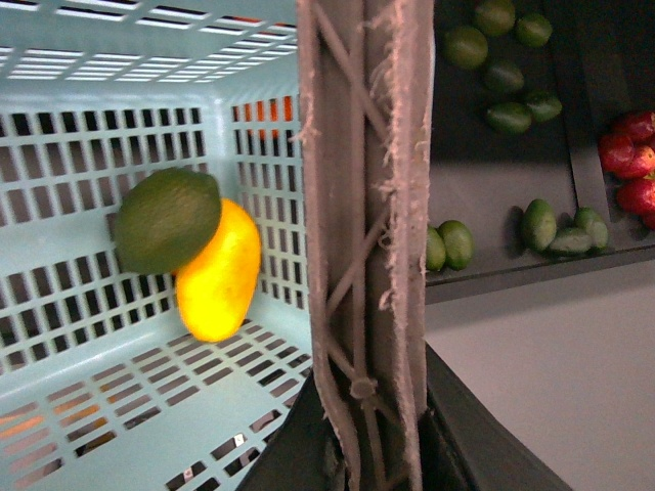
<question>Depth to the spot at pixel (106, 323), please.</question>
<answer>30.2 cm</answer>
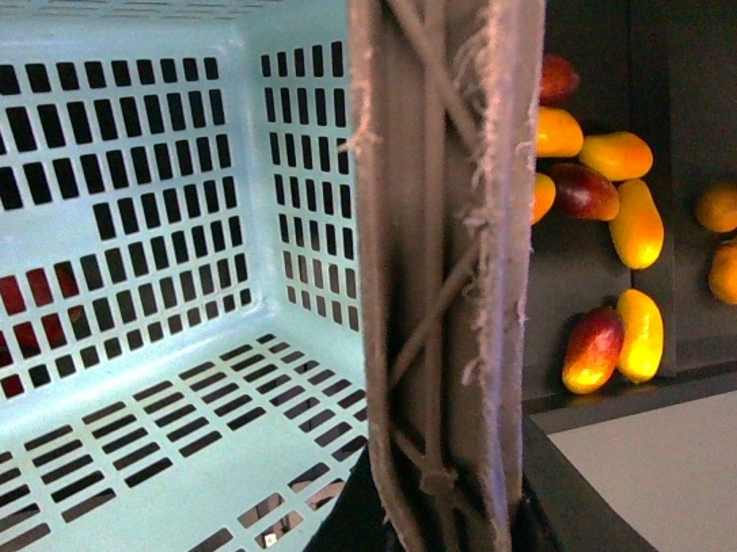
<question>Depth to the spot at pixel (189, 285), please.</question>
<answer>34.2 cm</answer>
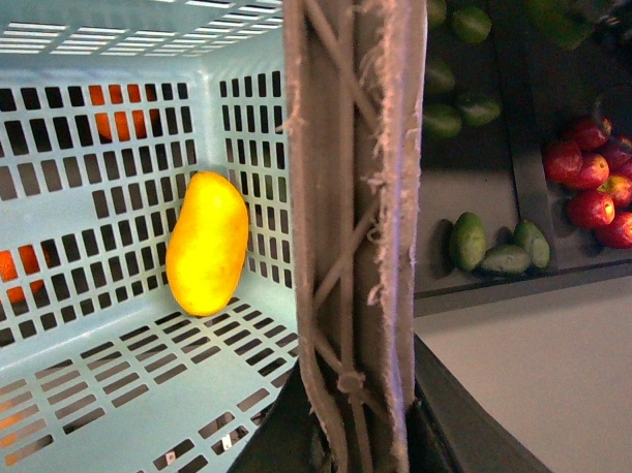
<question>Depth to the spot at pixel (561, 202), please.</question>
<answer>83.4 cm</answer>
